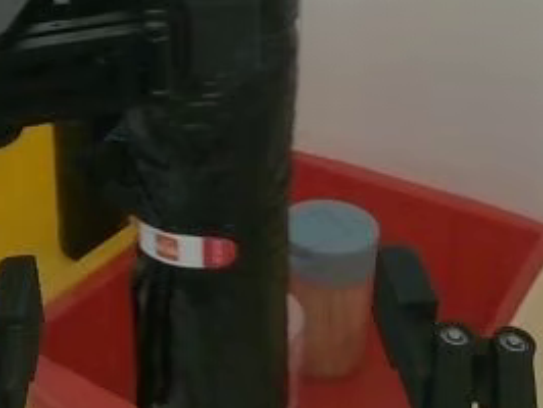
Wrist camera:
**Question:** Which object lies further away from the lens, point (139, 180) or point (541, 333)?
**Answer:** point (541, 333)

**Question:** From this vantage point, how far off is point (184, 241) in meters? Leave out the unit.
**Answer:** 0.235

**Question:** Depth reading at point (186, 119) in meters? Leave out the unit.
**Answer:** 0.211

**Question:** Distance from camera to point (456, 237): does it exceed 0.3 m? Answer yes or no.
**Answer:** Yes

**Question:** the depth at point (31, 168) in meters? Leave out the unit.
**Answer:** 0.545

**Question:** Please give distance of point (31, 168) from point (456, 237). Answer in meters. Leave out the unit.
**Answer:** 0.282

